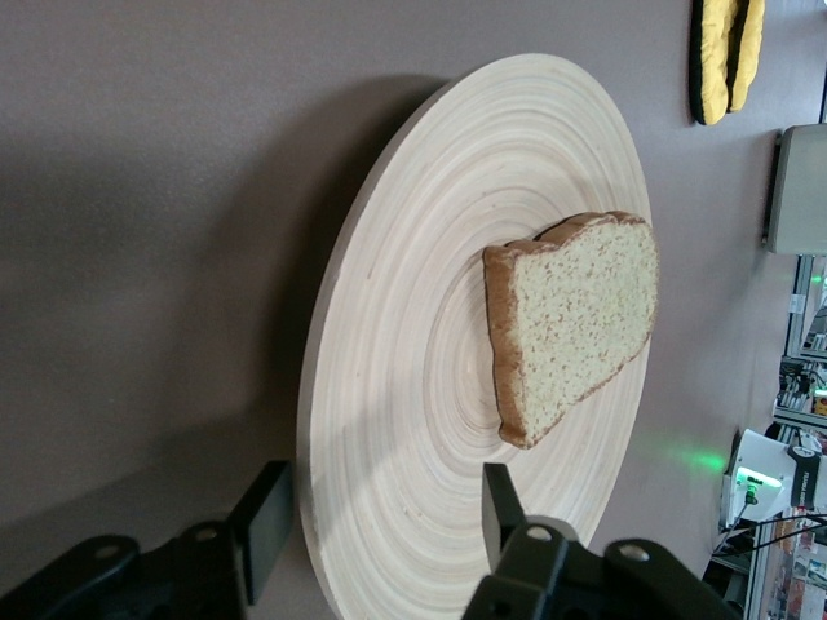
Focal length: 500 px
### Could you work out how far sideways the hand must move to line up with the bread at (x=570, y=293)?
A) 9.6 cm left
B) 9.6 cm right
B

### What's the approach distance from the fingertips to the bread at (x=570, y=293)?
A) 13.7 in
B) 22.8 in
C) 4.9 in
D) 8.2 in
C

